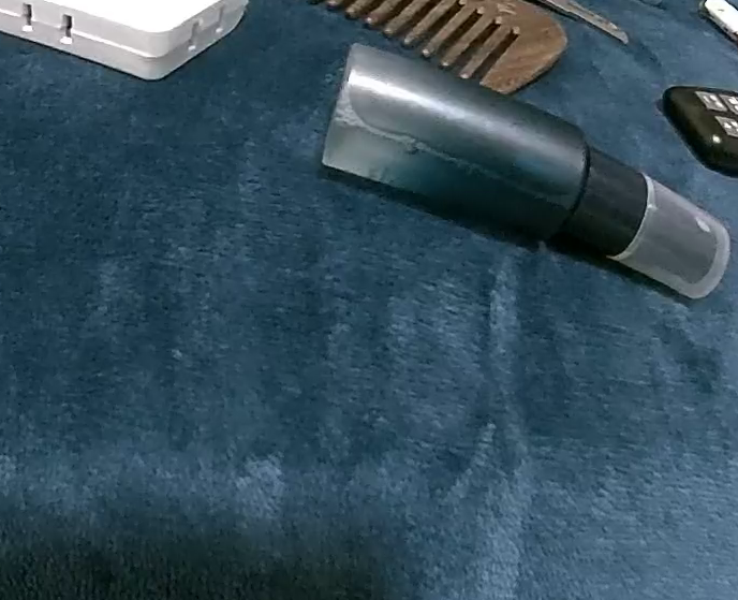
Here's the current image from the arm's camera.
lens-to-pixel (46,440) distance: 9 cm
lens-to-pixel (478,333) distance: 12 cm
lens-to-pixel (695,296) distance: 14 cm
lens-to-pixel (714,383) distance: 13 cm
